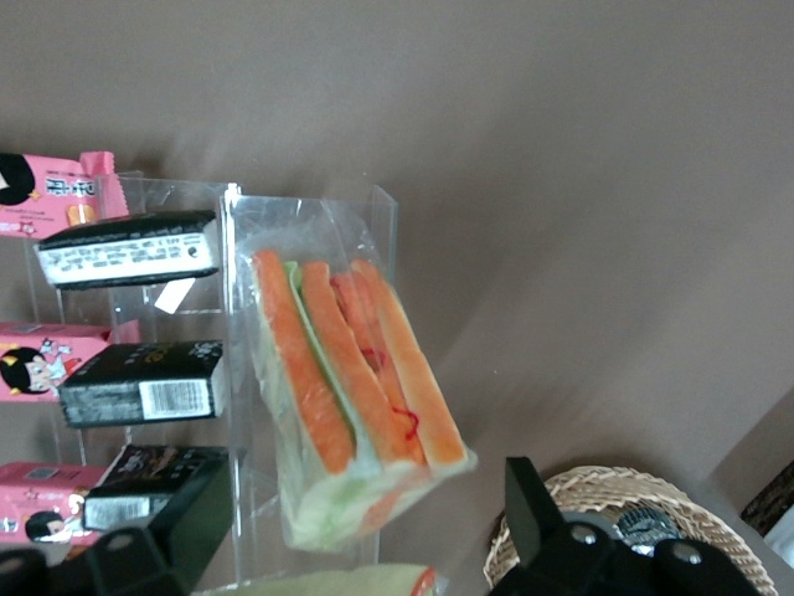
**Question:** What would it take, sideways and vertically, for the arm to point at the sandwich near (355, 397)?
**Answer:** 0.6 cm left; 2.0 cm up

